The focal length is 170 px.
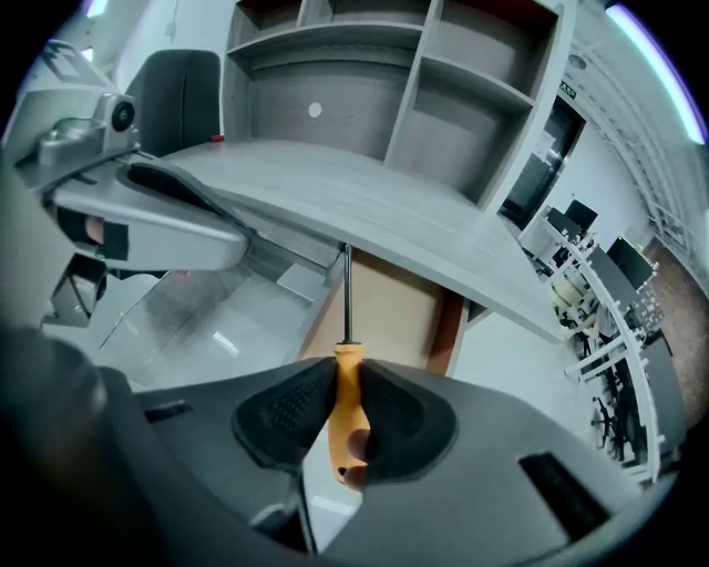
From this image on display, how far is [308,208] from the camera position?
0.512 ft

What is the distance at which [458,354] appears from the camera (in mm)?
184

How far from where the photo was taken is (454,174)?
0.389m

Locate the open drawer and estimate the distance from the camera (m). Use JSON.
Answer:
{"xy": [382, 316], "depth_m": 0.256}

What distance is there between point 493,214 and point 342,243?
439 millimetres

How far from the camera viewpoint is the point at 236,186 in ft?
0.557

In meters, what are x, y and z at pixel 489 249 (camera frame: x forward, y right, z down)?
(0.188, 0.187, -0.040)

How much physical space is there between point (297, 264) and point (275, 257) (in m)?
0.131

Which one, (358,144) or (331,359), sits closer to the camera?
(331,359)

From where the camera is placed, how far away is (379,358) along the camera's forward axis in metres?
0.232

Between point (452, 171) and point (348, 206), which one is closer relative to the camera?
point (348, 206)

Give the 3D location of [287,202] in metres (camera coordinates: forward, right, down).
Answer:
(0.159, -0.067, -0.081)

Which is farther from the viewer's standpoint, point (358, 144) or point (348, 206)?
point (358, 144)

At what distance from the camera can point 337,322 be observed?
24.8 cm

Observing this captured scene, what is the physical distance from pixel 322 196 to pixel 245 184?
107 millimetres

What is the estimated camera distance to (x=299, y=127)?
454 mm

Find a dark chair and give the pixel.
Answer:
[183, 101]

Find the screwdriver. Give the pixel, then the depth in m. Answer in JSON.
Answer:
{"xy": [346, 382], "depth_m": 0.103}

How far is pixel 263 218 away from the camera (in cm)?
22.9

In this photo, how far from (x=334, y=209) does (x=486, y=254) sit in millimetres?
195
